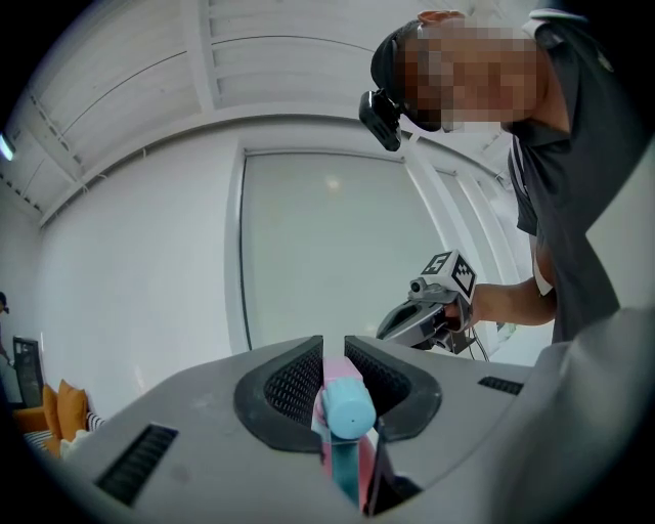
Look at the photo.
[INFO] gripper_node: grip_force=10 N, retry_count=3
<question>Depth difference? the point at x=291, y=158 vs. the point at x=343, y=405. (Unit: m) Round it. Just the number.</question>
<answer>1.01</answer>
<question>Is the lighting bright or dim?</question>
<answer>The room is brightly lit, though the corners of the image are black.</answer>
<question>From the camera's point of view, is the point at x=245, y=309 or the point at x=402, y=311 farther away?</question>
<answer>point at x=245, y=309</answer>
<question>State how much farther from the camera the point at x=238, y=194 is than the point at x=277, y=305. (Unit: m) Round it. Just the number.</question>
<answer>0.12</answer>
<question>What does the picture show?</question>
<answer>A fisheye view from a gripper holding a pink and blue object, with a person in a dark shirt leaning over and holding another gripper device in a white room.</answer>
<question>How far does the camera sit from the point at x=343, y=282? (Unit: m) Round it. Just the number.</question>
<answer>0.86</answer>
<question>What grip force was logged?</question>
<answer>The logged grip force was 10 N.</answer>
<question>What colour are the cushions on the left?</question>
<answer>Orange and white, some striped</answer>
